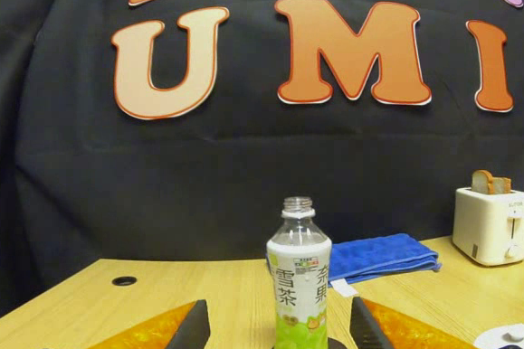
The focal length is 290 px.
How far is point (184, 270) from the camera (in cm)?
58.8
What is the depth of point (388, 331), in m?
0.098
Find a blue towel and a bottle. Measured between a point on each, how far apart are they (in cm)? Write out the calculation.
Blue towel: pixel (366, 259), depth ≈ 53.3 cm
Bottle: pixel (298, 245), depth ≈ 25.1 cm
Gap across the image ≈ 19.2 cm
Depth gap = 53.3 - 25.1 = 28.2 cm
Straight-line distance = sqrt(gap across the image^2 + depth gap^2) = sqrt(19.2^2 + 28.2^2) = 34.1 cm
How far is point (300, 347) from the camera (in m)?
0.240
